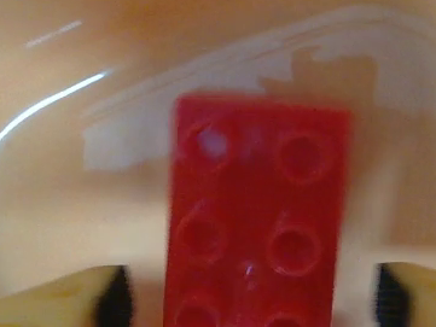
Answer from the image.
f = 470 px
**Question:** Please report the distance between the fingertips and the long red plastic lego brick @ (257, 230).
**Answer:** Around 14 millimetres, I'd say.

